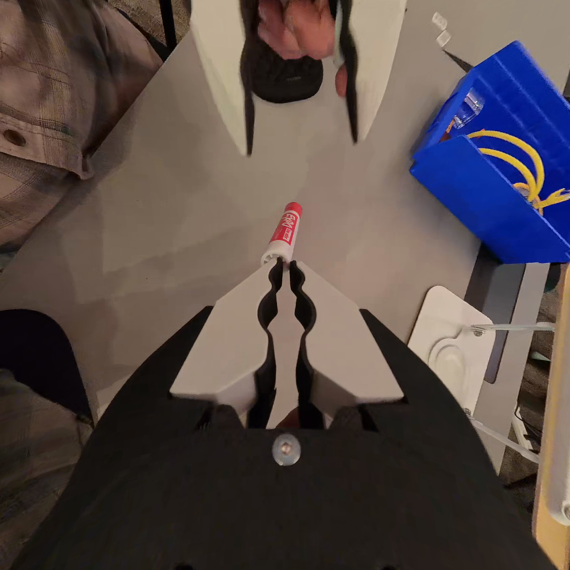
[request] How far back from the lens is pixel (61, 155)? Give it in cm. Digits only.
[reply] 22.1
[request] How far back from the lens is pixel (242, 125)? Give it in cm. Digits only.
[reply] 11.9
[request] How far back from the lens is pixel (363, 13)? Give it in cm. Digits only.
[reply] 9.8
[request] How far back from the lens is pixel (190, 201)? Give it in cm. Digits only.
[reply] 30.5
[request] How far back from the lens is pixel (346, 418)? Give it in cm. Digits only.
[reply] 5.8
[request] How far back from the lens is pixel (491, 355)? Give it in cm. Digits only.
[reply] 42.9
